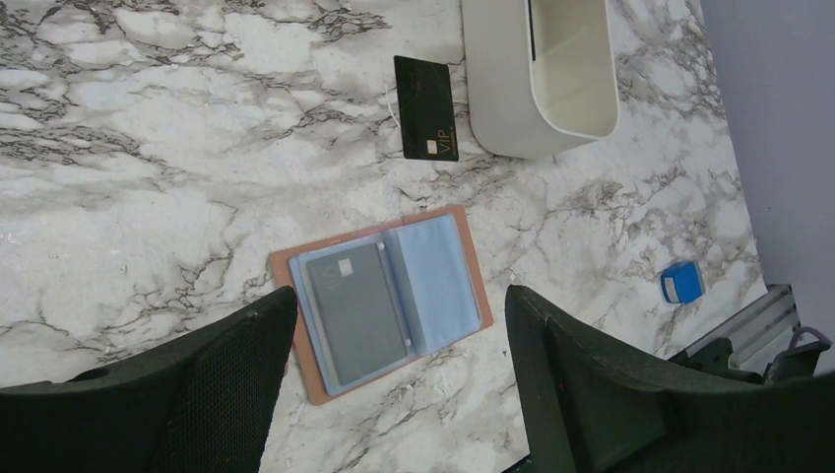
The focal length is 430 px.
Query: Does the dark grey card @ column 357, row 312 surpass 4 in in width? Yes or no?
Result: No
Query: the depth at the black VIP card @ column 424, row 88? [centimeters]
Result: Its depth is about 35.2 cm.
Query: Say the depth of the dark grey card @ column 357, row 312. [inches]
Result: I'd say 11.4 in.
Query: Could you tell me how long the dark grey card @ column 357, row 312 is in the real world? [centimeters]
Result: 8.5 cm.
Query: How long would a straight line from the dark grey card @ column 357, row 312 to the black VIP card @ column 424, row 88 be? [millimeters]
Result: Straight line: 191 mm.
